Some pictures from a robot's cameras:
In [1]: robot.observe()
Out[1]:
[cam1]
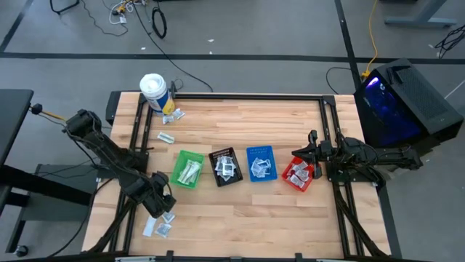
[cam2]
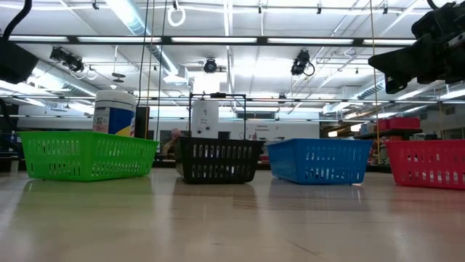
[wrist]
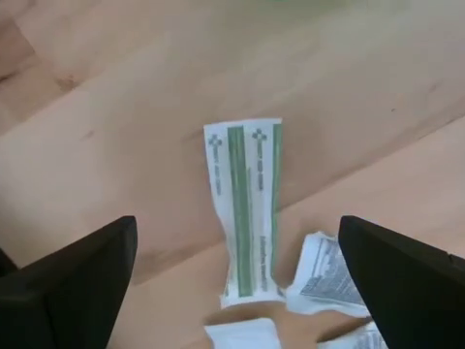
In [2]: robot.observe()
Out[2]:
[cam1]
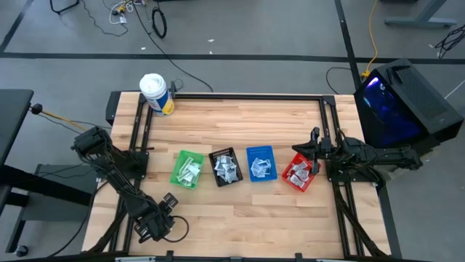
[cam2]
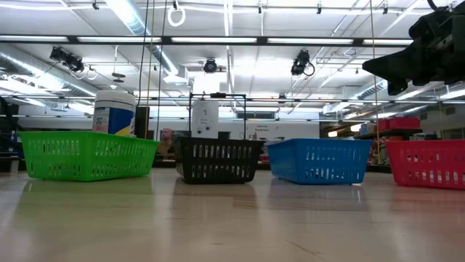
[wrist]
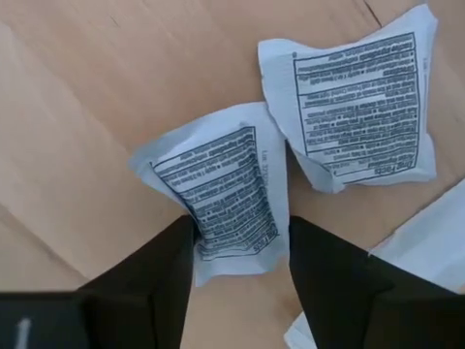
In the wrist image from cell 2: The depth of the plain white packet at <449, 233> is twelve centimetres.
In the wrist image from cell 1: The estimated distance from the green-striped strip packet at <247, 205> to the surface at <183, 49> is seven centimetres.
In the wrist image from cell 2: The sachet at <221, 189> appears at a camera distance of ten centimetres.
